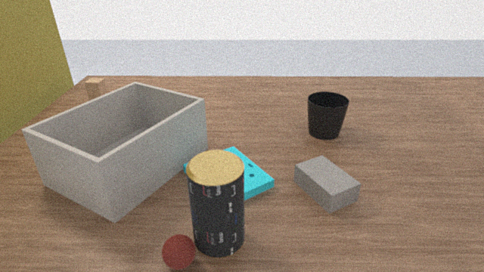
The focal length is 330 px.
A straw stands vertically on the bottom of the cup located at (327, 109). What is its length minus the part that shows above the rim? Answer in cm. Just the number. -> 7.3
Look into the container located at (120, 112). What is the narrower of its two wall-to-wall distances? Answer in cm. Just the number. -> 15.4
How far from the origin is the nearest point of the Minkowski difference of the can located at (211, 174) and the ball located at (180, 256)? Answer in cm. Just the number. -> 0.5
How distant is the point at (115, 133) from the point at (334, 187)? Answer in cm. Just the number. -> 41.4
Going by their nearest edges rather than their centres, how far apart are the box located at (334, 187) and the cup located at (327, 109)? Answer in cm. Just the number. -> 10.2
